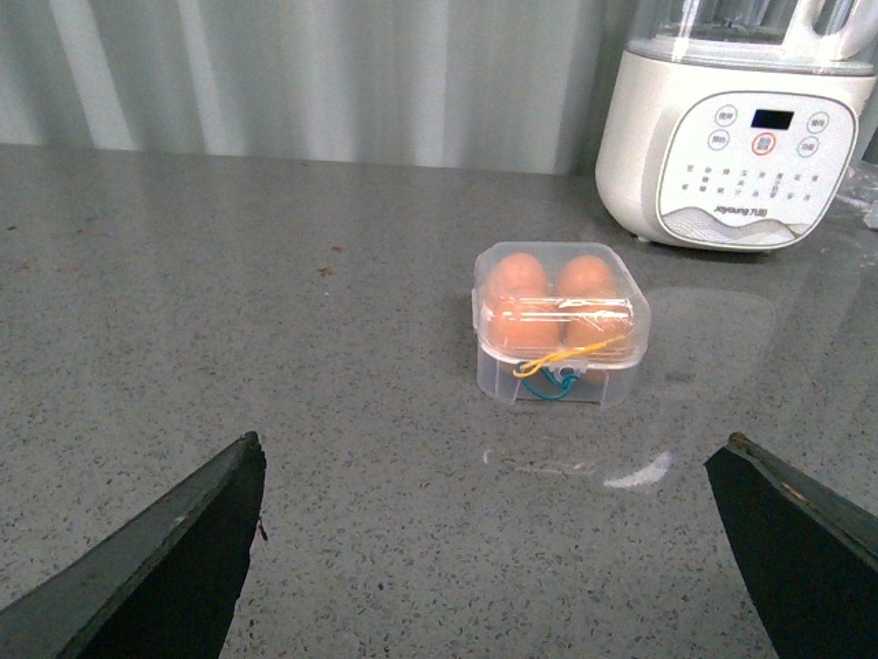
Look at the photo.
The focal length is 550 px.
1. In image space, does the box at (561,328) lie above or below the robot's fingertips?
above
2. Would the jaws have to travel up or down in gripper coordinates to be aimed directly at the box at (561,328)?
down
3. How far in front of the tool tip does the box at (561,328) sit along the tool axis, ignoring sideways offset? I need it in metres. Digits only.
0.194
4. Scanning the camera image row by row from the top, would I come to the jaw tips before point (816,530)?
yes
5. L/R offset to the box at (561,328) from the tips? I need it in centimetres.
6.1 to the right
